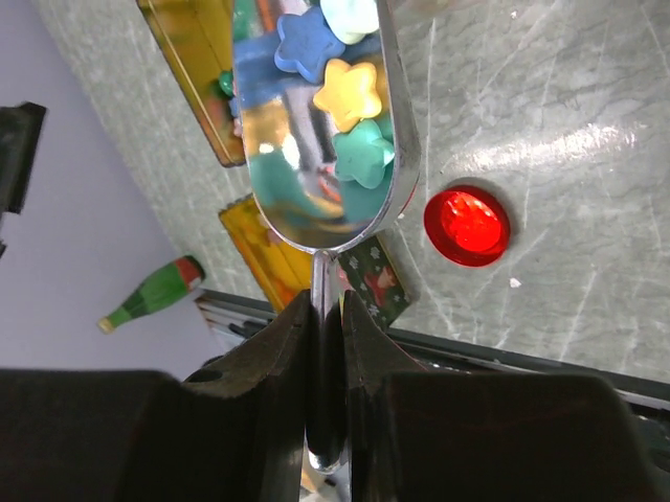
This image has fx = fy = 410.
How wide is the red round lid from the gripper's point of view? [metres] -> 0.064 metres
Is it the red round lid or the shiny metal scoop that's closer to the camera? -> the shiny metal scoop
